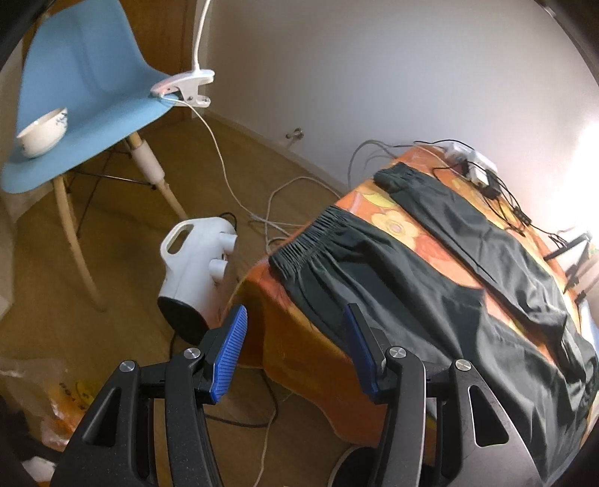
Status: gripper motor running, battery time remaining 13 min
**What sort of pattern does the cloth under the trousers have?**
a floral pattern

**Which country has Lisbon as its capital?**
Portugal

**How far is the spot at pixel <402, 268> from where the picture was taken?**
7.8 in

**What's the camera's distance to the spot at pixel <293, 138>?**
33.0 in

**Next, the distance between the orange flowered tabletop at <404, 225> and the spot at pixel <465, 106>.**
18.5 in

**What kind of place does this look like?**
a room inside a home

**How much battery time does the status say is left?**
13 min

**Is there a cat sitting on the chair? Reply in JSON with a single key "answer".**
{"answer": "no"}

